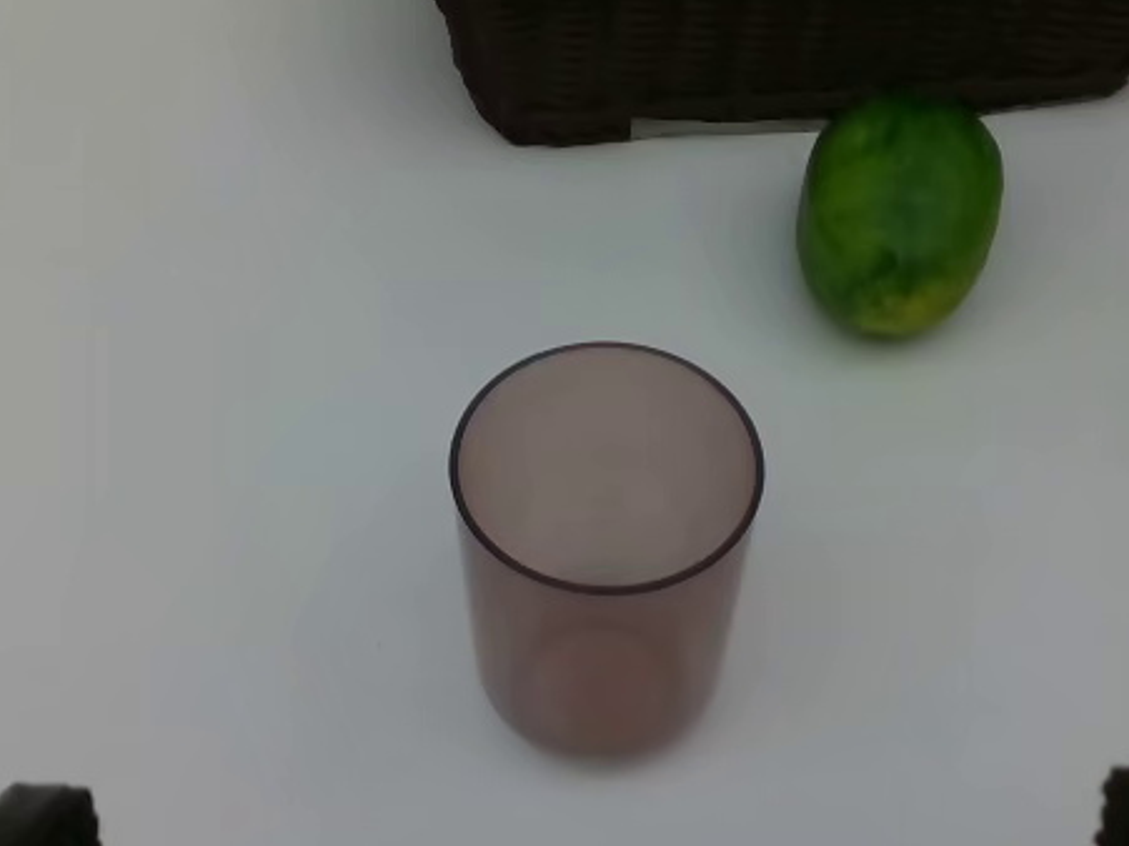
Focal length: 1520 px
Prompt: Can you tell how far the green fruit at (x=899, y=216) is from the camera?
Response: About 44.8 centimetres from the camera.

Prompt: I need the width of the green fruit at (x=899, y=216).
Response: Just about 5.8 centimetres.

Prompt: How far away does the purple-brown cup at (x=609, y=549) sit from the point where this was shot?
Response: Its depth is about 38.9 centimetres.

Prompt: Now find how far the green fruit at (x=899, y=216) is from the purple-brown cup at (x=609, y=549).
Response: It comes to 14.1 centimetres.

